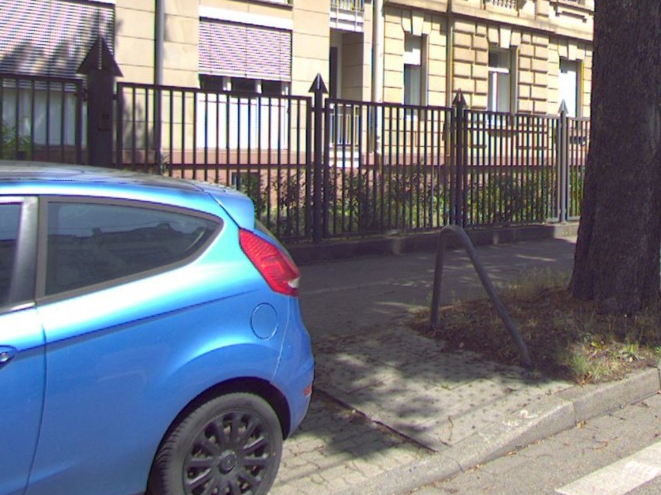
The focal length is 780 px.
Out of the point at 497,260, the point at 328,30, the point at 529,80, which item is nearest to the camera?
the point at 497,260

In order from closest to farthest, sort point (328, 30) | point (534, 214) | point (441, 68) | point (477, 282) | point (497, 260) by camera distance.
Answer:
point (477, 282), point (497, 260), point (534, 214), point (328, 30), point (441, 68)

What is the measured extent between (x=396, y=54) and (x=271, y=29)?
342cm

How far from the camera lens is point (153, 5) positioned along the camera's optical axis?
47.0 feet

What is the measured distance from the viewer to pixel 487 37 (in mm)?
19577

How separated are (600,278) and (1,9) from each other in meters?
10.7

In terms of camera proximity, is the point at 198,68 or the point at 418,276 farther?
the point at 198,68

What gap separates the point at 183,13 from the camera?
14706 millimetres

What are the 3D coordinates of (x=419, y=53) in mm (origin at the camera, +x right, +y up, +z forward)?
(2170, 4537, 18652)

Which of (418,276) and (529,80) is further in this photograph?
(529,80)

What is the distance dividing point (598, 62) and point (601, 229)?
4.37 ft

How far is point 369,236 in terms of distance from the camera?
10.4 metres

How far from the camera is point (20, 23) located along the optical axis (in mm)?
13078

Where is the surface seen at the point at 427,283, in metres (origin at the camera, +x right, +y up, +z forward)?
(1.02, -0.36, 8.16)

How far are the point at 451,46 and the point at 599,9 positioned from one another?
42.9ft

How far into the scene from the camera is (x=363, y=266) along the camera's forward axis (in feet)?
30.3

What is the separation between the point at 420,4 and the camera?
1804 cm

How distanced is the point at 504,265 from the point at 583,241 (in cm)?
272

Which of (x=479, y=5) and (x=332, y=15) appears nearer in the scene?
(x=332, y=15)

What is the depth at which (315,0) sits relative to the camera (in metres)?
16.4

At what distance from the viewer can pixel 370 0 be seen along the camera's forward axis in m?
17.3

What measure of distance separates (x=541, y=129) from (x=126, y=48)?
7.40 meters

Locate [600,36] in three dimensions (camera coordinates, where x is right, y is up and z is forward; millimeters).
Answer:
(2200, 1645, 6083)
